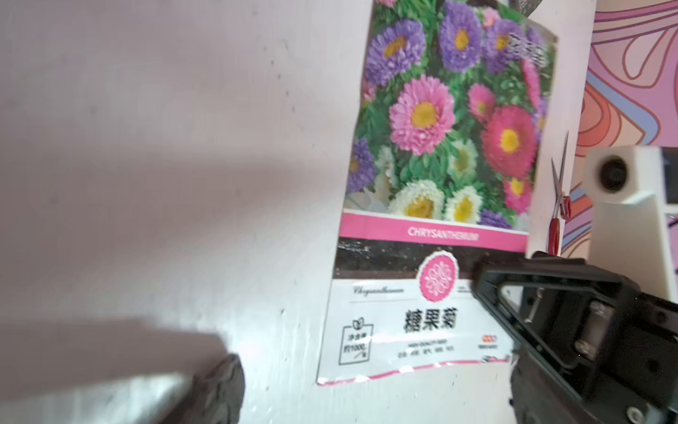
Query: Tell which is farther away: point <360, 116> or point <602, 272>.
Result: Point <602, 272> is further away.
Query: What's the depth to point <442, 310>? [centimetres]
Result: Roughly 16.9 cm.
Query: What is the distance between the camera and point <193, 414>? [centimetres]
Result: Roughly 7.8 cm.
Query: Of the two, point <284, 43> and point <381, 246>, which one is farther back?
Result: The farther one is point <381, 246>.
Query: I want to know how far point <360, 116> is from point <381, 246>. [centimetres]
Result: Approximately 5.4 cm.
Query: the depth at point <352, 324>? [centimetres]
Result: Depth: 14.2 cm.
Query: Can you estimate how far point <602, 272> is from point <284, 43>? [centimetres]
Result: It comes to 19.5 cm.
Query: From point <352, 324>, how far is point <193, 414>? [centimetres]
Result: roughly 7.6 cm
